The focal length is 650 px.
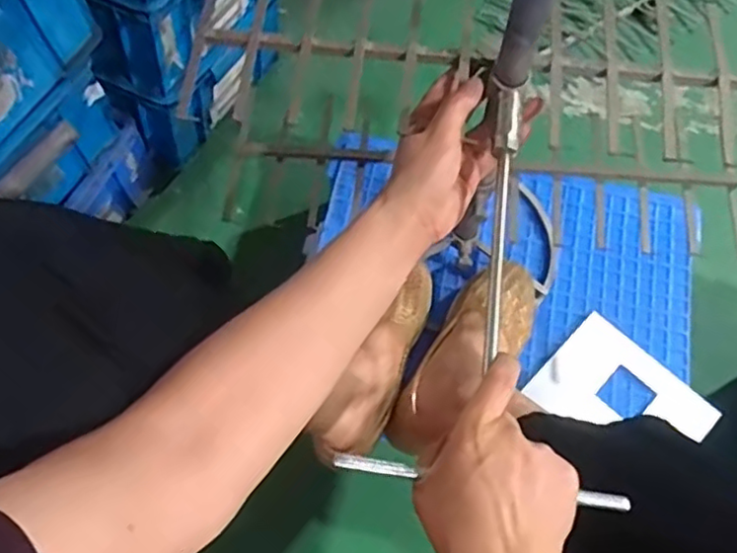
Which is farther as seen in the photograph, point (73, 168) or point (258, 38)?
point (73, 168)

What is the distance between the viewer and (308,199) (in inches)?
38.96

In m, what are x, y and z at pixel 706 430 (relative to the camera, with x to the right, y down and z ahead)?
(0.366, 0.166, 0.713)

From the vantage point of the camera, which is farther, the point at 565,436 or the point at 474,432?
the point at 565,436

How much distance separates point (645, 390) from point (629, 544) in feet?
1.028

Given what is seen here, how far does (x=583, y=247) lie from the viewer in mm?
813

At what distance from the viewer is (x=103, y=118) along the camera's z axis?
0.833 meters

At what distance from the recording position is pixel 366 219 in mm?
459

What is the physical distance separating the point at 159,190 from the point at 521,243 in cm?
56.9

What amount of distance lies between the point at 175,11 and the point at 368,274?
1.716ft

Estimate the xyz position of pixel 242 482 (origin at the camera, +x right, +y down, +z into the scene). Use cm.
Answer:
(-7.3, 11.9, 37.4)

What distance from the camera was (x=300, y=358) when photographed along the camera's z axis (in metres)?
0.406

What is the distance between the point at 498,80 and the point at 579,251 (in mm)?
381

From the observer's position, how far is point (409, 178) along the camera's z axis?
462mm

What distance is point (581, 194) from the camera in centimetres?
83.5

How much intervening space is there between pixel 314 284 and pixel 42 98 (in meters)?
0.474

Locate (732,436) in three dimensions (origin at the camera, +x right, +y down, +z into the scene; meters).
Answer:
(0.492, 0.217, 0.891)

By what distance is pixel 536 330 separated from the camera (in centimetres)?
77.1

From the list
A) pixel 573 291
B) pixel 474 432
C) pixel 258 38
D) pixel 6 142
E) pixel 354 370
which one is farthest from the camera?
pixel 573 291

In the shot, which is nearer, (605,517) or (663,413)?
(605,517)

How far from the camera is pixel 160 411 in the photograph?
356mm

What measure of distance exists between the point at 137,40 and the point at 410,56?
444mm

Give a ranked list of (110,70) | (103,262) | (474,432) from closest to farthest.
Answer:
(474,432) → (103,262) → (110,70)
